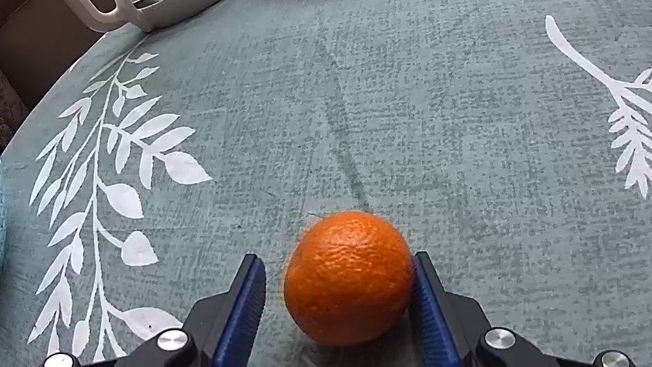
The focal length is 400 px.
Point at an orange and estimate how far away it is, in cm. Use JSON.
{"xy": [350, 276], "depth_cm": 10.2}
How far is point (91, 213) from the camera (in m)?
0.21
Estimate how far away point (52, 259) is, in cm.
19.1
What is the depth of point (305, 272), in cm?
10.5
